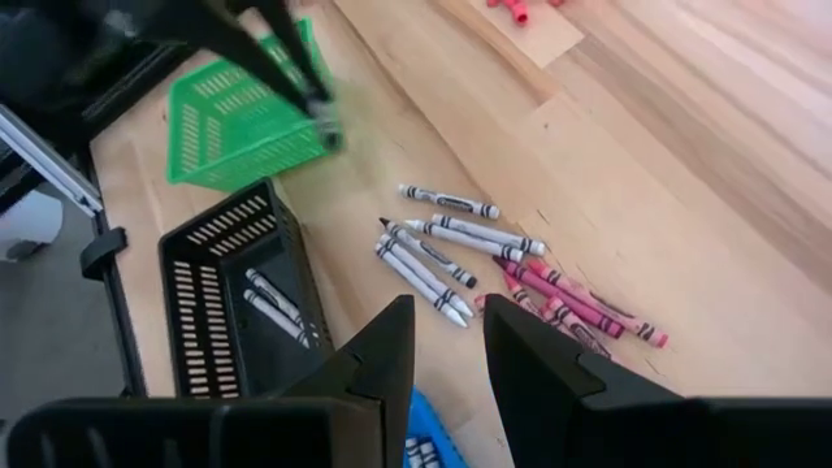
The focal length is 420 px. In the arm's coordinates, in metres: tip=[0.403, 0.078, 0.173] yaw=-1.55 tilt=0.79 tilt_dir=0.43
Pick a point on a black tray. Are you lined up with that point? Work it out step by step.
Black tray: pixel (241, 286)
Going straight down, the gripper lands at: (533, 358)
Gap right in the image: about -0.236 m
Gap up in the image: about 0.063 m
Image right, in the arm's axes = (cos(yaw), sin(yaw)) = (cos(-1.55), sin(-1.55)) = (0.021, -1.000)
Image up, in the arm's axes = (-sin(yaw), cos(yaw)) = (1.000, 0.021)
Move = gap right * image right + gap up * image up = -0.236 * (0.021, -1.000) + 0.063 * (1.000, 0.021) = (0.058, 0.237) m
Goal = tip + move = (0.403, 0.078) + (0.058, 0.237) = (0.461, 0.315) m
Length of the move = sqrt(0.058^2 + 0.237^2) = 0.244 m
Lined up (within 0.02 m)? 0.244 >= 0.02, so no
